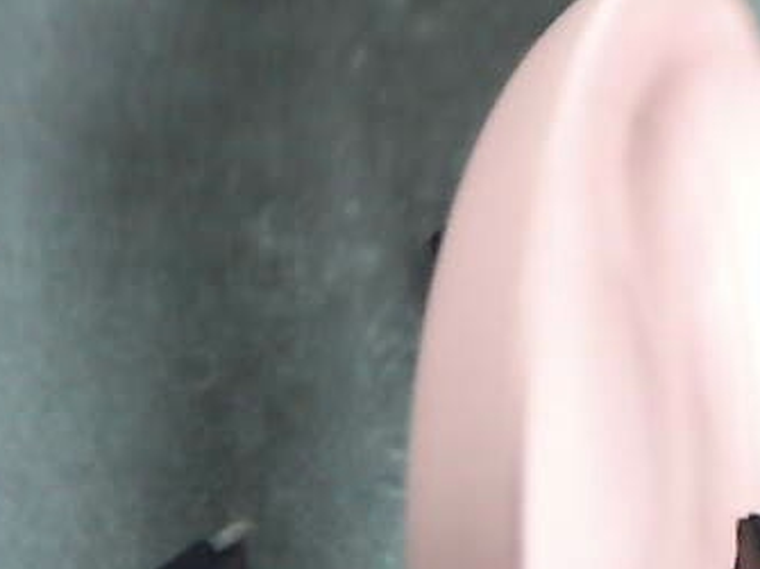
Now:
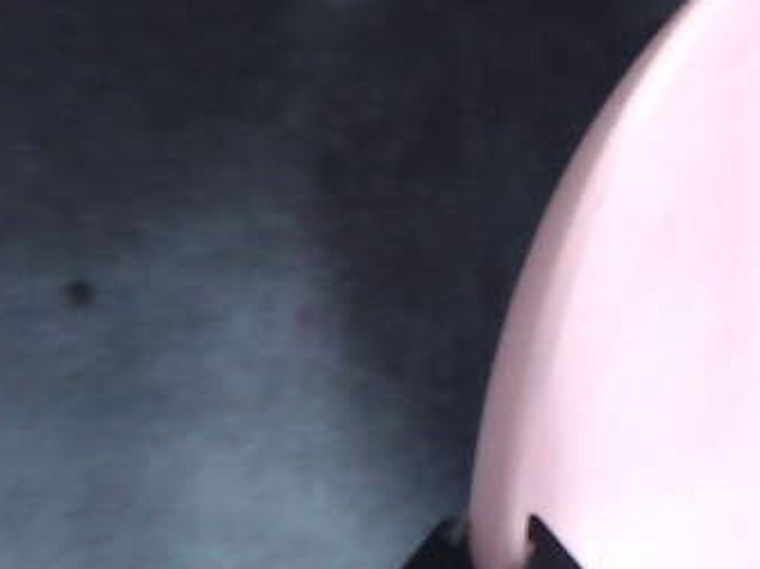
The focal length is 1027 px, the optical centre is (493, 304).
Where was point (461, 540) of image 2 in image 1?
on the gripper
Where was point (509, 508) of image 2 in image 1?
moved
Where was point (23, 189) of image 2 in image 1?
out of view
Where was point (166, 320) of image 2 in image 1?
out of view
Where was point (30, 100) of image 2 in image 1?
out of view
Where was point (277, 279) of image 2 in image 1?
out of view
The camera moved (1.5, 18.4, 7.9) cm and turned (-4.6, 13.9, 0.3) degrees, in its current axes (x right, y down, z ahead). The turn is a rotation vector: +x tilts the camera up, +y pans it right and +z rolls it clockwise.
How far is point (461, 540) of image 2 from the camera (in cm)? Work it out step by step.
Match in image 1: it moves with the camera, so can't triangulate
Estimated depth ≈ 11.4 cm
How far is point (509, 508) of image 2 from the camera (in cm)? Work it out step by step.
Match in image 1: it moved, so can't triangulate
Estimated depth ≈ 9.7 cm
